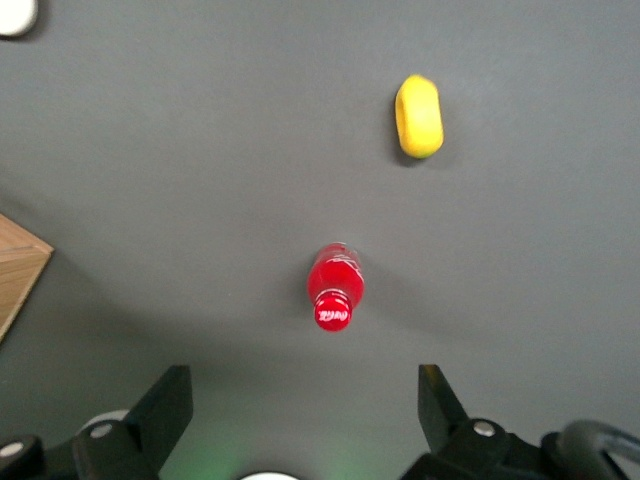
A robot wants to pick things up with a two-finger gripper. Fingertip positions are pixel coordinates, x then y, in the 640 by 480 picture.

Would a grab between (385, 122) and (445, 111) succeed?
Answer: Yes

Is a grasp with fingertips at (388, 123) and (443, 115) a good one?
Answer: Yes

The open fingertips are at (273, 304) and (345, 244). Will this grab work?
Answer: No

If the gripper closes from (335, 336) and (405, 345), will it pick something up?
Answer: No

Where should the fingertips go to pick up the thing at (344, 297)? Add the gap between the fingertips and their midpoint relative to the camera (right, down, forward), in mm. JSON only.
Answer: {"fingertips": [[298, 292], [369, 301]], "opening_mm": 55, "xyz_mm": [7, 44, 300]}

